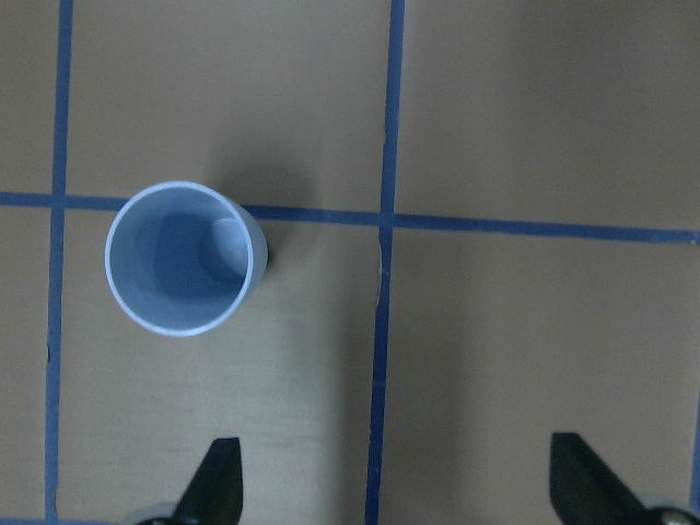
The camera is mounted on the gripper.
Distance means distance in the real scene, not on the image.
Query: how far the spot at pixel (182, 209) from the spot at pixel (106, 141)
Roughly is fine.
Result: ~4 in.
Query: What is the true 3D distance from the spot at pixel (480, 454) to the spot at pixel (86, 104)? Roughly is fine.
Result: ~15 in.
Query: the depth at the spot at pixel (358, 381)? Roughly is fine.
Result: ~15 in.
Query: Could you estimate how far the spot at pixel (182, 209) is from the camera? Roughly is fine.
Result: ~13 in.
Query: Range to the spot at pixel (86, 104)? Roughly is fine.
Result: ~14 in.
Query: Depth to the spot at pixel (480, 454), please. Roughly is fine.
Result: ~15 in.
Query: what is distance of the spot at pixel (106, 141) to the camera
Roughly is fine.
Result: ~14 in.
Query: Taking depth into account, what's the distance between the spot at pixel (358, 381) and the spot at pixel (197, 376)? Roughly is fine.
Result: ~5 in.
